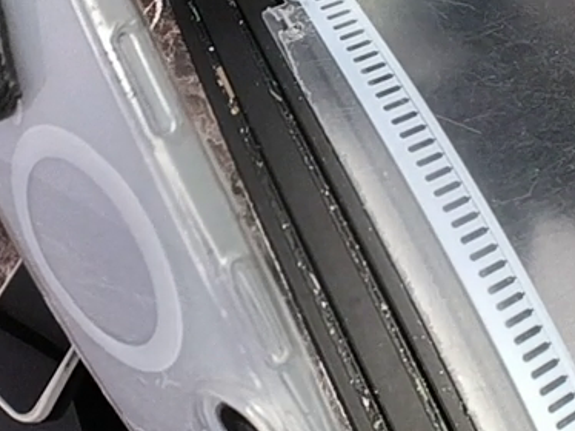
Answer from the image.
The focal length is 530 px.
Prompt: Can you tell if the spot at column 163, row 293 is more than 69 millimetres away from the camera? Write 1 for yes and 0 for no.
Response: 1

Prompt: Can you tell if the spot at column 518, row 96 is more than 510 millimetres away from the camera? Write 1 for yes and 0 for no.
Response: 0

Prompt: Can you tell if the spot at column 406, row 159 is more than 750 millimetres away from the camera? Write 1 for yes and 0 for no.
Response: 0

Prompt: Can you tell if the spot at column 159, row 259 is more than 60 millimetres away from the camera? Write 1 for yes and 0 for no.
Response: 1

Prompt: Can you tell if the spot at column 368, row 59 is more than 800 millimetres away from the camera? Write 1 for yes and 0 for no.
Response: 0

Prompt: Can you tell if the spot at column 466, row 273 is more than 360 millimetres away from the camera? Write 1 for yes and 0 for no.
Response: 0

